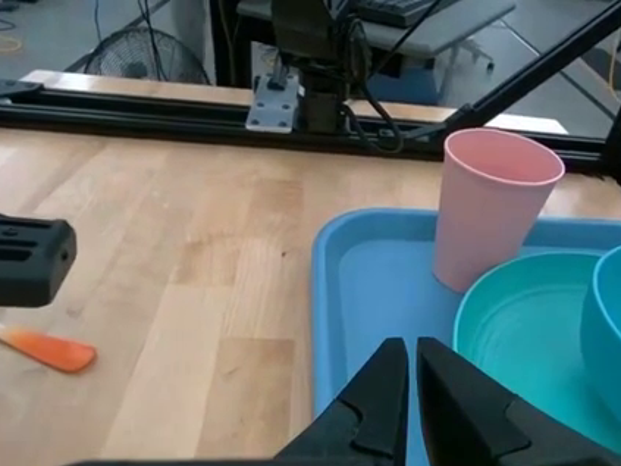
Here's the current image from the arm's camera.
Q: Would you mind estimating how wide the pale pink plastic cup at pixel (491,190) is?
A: About 2.7 inches across.
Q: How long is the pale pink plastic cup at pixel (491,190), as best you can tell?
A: It comes to about 3.9 inches.
